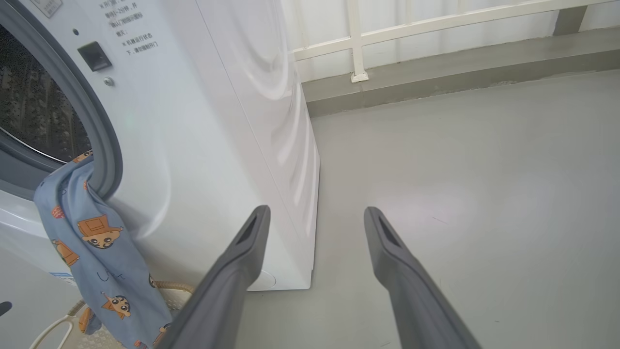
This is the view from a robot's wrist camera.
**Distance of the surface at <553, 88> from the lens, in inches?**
~29.7 inches

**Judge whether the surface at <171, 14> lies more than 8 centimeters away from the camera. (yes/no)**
yes

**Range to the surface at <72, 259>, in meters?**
~0.316 meters

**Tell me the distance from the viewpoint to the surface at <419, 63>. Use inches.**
~39.4 inches

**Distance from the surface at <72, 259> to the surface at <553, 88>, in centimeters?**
~128.7 centimeters

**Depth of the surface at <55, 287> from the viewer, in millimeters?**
~655 millimeters

